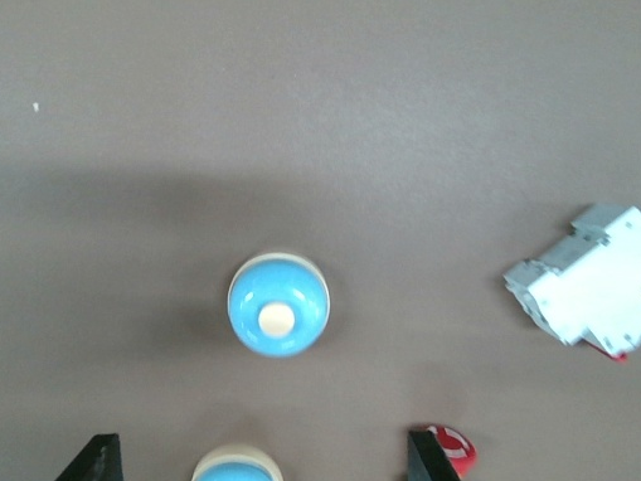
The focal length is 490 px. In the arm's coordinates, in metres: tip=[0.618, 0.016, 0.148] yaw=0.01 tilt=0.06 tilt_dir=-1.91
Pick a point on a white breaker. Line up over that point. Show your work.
White breaker: at (595, 275)
Spot straight below the gripper: (279, 335)
Offset right in the image ≈ 0.174 m
Offset up in the image ≈ 0.032 m
Image right, in the arm's axes = (cos(yaw), sin(yaw)) = (cos(0.01), sin(0.01)) = (1.000, 0.010)
Image up, in the arm's axes = (-sin(yaw), cos(yaw)) = (-0.010, 1.000)
Move = offset right × image right + offset up × image up = 0.174 × (1.000, 0.010) + 0.032 × (-0.010, 1.000) = (0.174, 0.034) m
New position = tip + move = (0.618, 0.016) + (0.174, 0.034) = (0.792, 0.050) m
Distance to move = √(0.174² + 0.034²) = 0.177 m
Lined up to begin with (within 0.02 m)? 0.177 ≥ 0.02, so no
